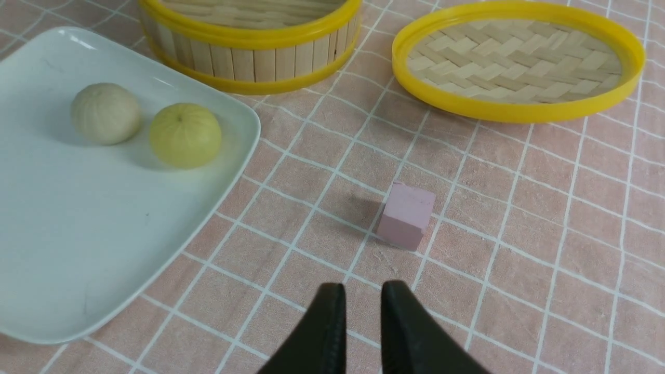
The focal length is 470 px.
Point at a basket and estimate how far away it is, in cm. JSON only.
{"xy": [260, 47], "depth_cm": 41.2}
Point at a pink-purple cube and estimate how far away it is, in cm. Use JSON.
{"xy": [409, 205], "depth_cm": 35.8}
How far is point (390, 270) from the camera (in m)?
0.365
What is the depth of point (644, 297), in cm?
37.2
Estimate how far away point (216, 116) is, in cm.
41.8
